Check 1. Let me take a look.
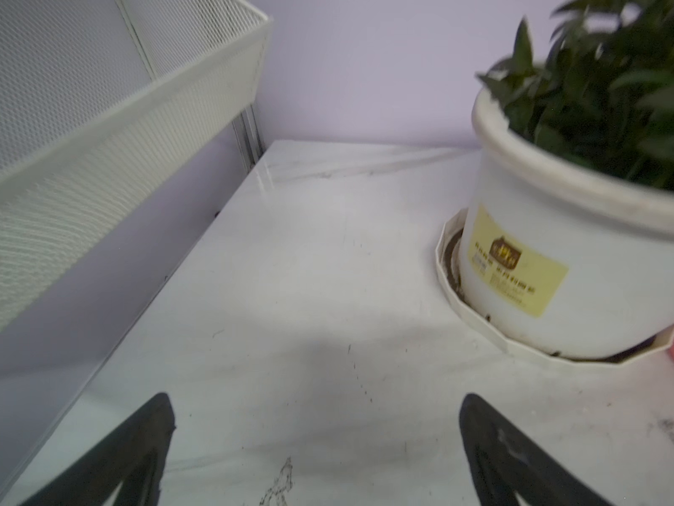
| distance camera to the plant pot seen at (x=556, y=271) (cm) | 16.2 |
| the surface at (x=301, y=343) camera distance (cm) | 23.9 |
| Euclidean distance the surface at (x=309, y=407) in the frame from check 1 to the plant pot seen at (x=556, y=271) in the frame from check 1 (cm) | 17.4 |
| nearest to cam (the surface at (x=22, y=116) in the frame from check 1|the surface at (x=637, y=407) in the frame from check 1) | surface at (x=22, y=116) in the frame from check 1 |
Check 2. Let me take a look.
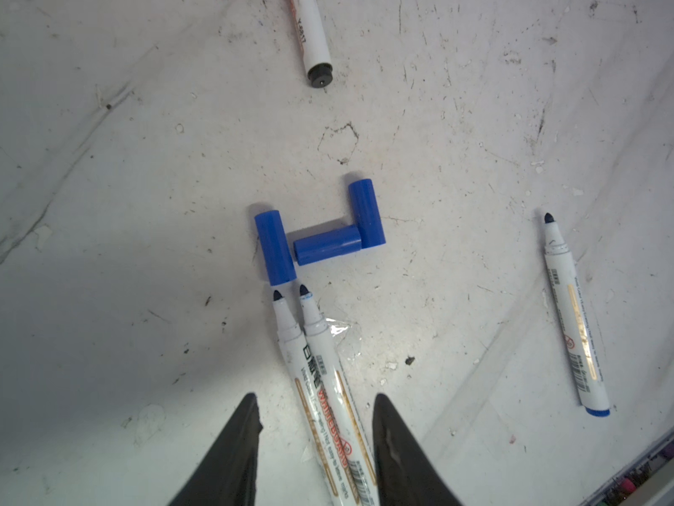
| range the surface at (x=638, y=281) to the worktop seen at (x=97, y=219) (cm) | 34.9 |
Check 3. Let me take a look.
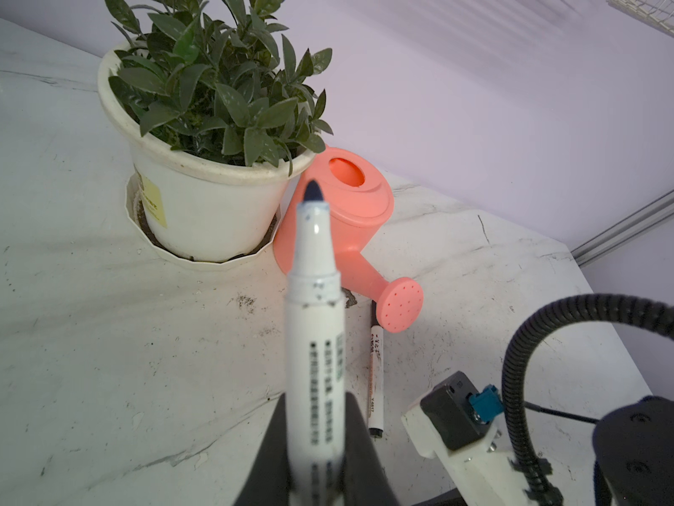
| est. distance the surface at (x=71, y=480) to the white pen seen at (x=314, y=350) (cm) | 24.0 |
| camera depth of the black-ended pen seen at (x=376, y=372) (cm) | 30.0 |
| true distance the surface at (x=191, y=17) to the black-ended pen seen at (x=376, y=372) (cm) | 31.2 |
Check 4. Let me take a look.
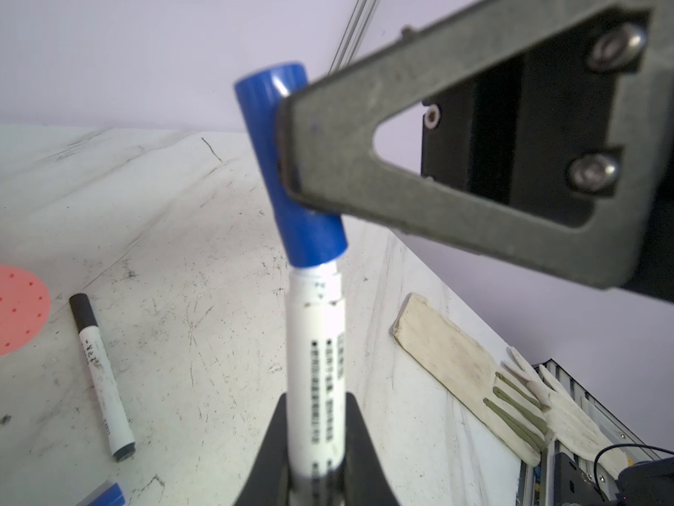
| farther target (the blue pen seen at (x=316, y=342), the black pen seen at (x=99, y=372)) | black pen |
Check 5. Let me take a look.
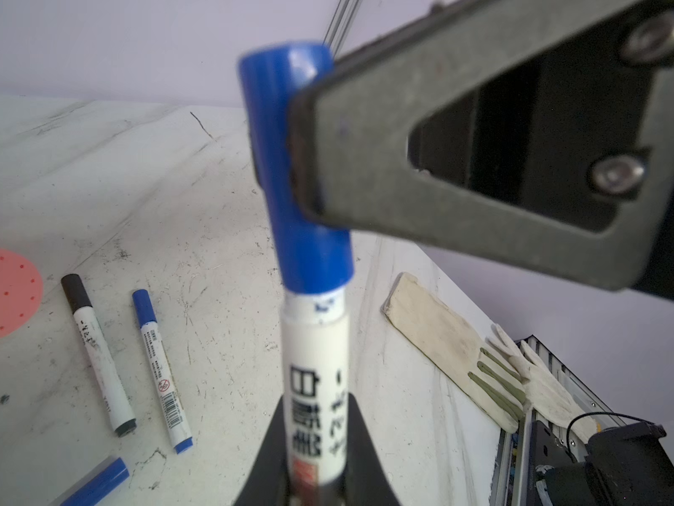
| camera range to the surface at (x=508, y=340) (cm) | 55.9 |
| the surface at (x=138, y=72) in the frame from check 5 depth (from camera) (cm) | 41.2 |
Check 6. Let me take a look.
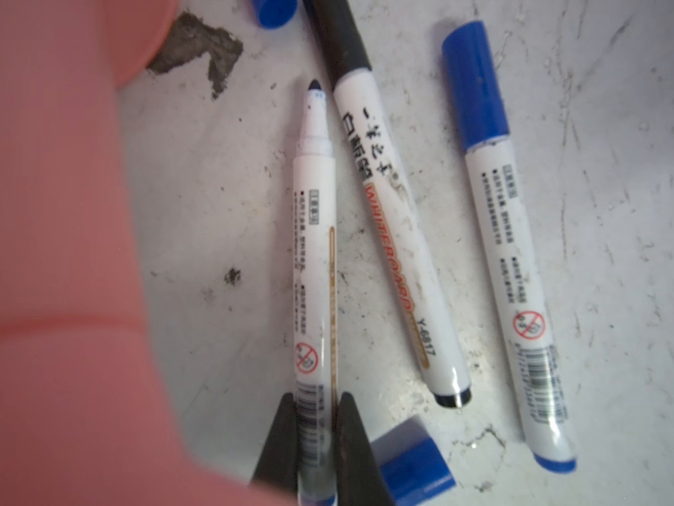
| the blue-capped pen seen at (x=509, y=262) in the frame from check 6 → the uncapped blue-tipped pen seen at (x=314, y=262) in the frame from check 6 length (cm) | 6.2 |
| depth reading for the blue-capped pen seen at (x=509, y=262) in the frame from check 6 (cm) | 9.3 |
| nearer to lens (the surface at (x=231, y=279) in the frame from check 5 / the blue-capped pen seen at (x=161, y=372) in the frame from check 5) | blue-capped pen seen at (x=161, y=372) in the frame from check 5 |
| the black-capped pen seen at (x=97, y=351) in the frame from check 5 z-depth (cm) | 21.3 |
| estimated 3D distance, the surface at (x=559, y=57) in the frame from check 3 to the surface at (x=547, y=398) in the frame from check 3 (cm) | 44.1 |
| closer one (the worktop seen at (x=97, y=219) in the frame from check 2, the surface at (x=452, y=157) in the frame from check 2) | worktop seen at (x=97, y=219) in the frame from check 2 |
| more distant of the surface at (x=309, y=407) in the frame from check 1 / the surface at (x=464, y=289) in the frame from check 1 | surface at (x=464, y=289) in the frame from check 1 |
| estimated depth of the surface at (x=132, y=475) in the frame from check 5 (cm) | 19.4 |
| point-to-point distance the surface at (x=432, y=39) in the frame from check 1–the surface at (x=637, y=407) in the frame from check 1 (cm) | 36.8 |
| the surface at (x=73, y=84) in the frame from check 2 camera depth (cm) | 12.4 |
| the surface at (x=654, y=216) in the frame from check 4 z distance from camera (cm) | 6.5 |
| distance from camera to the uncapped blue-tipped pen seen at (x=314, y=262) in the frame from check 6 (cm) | 8.4 |
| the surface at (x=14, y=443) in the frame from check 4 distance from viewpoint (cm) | 17.7 |
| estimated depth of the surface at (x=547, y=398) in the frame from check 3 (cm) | 40.6 |
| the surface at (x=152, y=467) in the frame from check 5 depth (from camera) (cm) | 20.3 |
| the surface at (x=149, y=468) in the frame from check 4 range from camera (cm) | 20.3 |
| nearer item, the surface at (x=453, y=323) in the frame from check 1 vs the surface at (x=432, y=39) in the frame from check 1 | surface at (x=453, y=323) in the frame from check 1 |
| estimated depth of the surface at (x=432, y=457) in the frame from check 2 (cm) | 17.3 |
